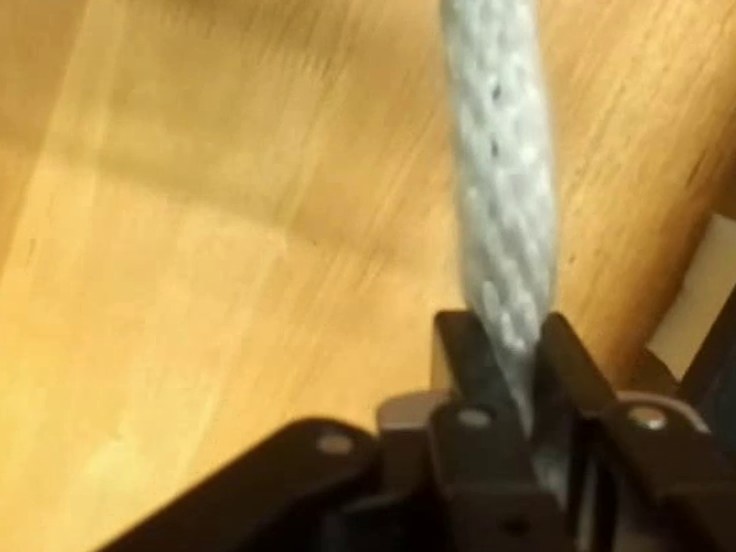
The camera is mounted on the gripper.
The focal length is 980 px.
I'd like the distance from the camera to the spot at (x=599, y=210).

It's about 31.6 cm away.

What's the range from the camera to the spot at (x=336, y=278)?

Estimated at 31.2 cm.

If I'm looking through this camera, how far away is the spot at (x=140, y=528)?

Roughly 10.3 cm from the viewpoint.

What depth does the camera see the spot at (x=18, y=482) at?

Roughly 32.4 cm from the viewpoint.

